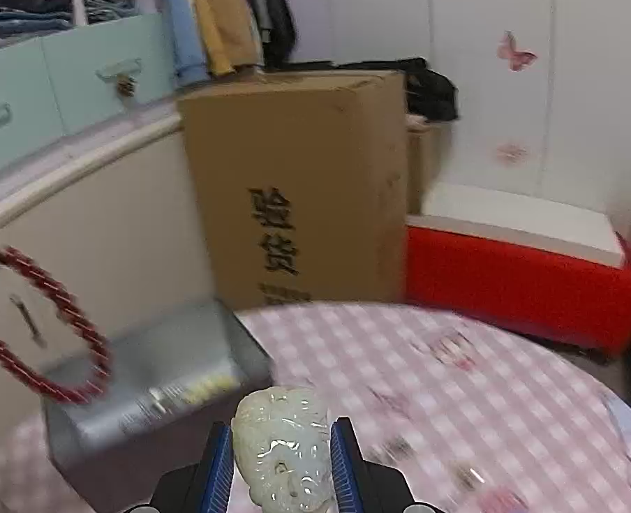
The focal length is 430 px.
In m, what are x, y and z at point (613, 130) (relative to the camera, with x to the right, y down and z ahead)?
(0.980, -0.463, 1.138)

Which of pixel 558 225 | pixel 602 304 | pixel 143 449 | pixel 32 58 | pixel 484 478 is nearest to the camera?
pixel 143 449

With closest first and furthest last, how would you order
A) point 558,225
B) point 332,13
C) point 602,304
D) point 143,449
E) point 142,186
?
point 143,449
point 142,186
point 602,304
point 558,225
point 332,13

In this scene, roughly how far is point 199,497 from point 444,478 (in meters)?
0.208

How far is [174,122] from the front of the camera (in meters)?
0.966

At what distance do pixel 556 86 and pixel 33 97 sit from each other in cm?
142.8

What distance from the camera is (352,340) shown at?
354mm

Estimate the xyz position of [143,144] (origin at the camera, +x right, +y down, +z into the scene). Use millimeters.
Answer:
(-372, -262, 887)

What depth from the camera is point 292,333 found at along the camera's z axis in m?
0.368

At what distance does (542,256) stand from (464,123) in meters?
0.530

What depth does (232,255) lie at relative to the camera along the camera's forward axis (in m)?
1.098

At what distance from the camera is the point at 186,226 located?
1.055 m

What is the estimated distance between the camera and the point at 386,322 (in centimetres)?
36.9

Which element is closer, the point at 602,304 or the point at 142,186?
the point at 142,186

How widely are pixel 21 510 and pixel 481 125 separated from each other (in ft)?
4.976

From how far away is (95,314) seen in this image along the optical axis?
2.689ft

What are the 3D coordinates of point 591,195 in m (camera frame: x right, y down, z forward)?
(0.961, -0.253, 1.280)

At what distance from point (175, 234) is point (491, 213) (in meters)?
0.919

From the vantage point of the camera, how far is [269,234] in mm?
1015

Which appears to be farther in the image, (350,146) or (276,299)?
(276,299)

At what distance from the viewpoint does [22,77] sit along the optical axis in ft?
2.168

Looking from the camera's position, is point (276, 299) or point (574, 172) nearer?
point (276, 299)
